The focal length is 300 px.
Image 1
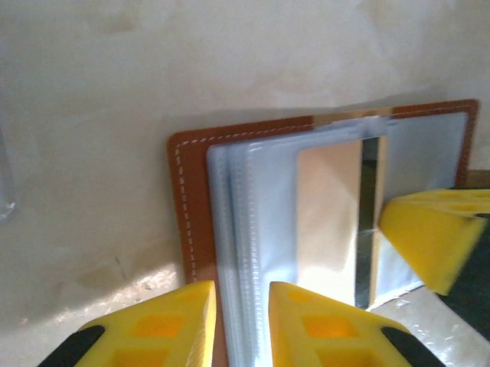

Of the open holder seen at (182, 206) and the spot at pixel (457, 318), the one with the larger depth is the spot at pixel (457, 318).
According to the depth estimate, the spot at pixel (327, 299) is 7.7 cm from the camera.
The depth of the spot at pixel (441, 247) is 11.2 cm.
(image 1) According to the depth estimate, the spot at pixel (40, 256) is 8.7 cm from the camera.
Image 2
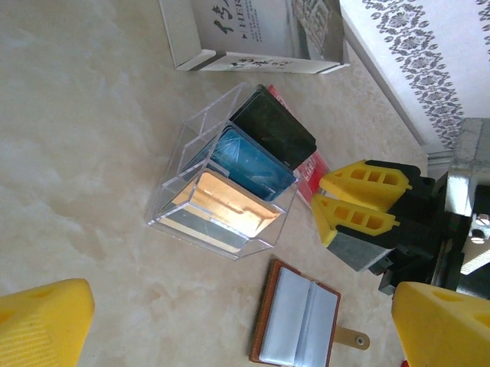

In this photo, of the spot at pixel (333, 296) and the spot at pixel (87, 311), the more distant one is the spot at pixel (333, 296).
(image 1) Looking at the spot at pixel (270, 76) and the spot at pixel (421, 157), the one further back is the spot at pixel (421, 157).
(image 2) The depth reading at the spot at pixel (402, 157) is 68.2 cm.
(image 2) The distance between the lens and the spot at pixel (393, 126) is 64.9 cm.
